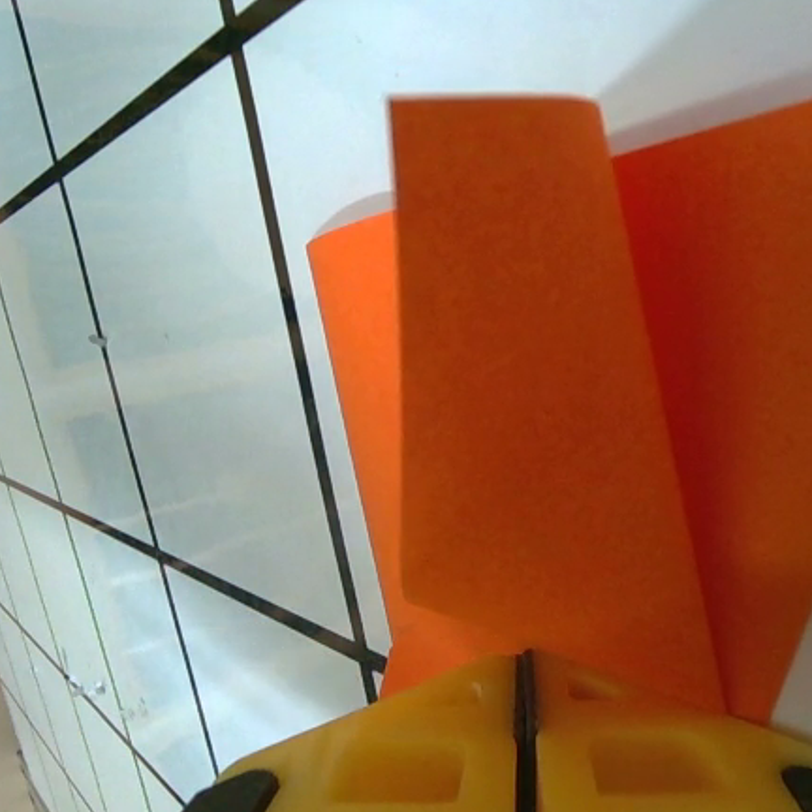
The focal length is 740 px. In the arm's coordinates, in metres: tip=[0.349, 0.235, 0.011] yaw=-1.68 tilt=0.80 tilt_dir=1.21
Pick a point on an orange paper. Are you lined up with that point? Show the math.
Orange paper: at (570, 374)
Spot straight below the gripper: (541, 685)
Offset right in the image ≈ 0.012 m
Offset up in the image ≈ 0.044 m
Image right, in the arm's axes = (cos(yaw), sin(yaw)) = (cos(-1.68), sin(-1.68)) = (-0.109, -0.994)
Image up, in the arm's axes = (-sin(yaw), cos(yaw)) = (0.994, -0.109)
Move = offset right * image right + offset up * image up = 0.012 * (-0.109, -0.994) + 0.044 * (0.994, -0.109) = (0.042, -0.017) m
Target = tip + move = (0.349, 0.235) + (0.042, -0.017) = (0.391, 0.218) m
Length of the move = sqrt(0.042^2 + (-0.017)^2) = 0.045 m
Lined up (within 0.02 m)? 0.045 >= 0.02, so no
